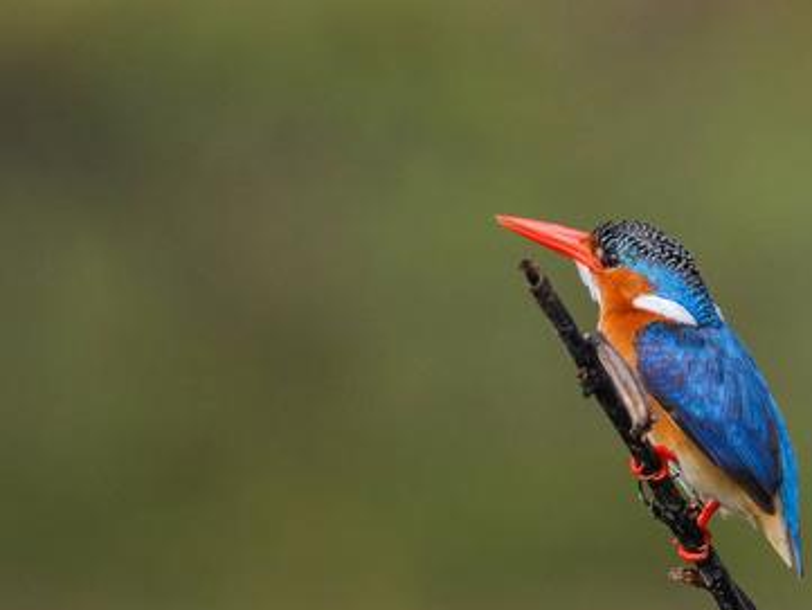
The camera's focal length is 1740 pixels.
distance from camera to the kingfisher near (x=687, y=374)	425 mm
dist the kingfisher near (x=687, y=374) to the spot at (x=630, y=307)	32 mm
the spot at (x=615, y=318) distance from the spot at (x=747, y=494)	61 mm
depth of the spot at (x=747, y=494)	420 mm
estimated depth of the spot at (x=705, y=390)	423 mm
